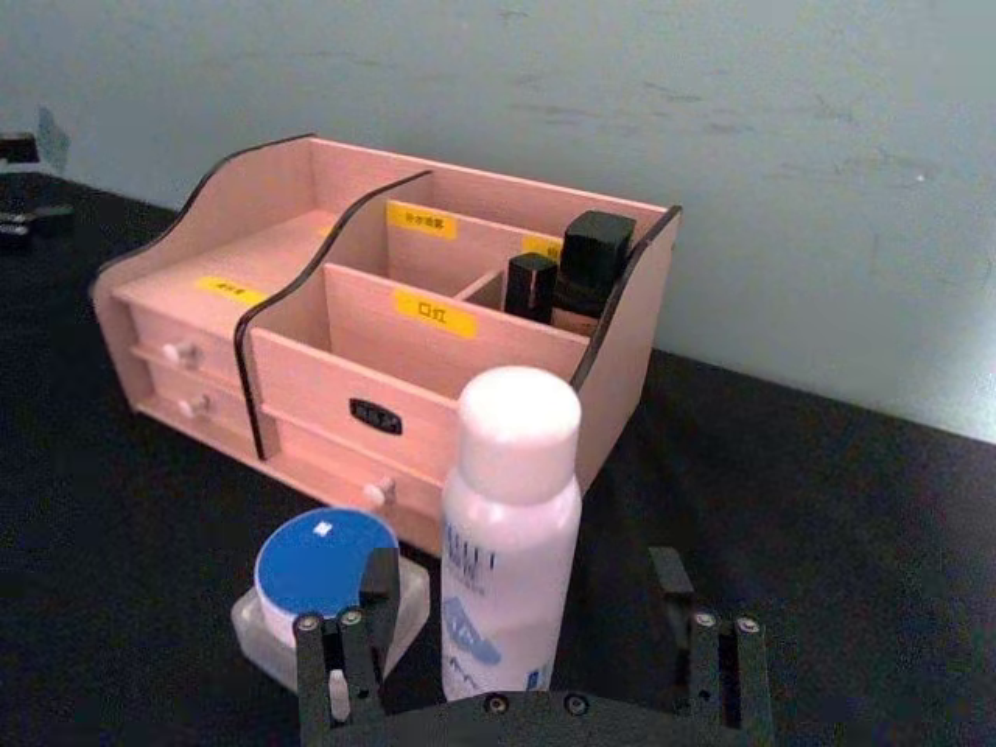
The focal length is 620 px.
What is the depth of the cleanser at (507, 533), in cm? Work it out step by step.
True span ≈ 4.1 cm
Edge pixels: (441, 532), (577, 535)
Span in pixels = √((577 - 441)² + (535 - 532)²) = 136 px
Depth = focal length × true span / span in pixels = 620 × 4.1 / 136 = 18.7 cm
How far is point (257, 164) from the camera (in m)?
0.41
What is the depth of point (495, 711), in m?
0.10
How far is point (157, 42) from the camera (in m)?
0.59
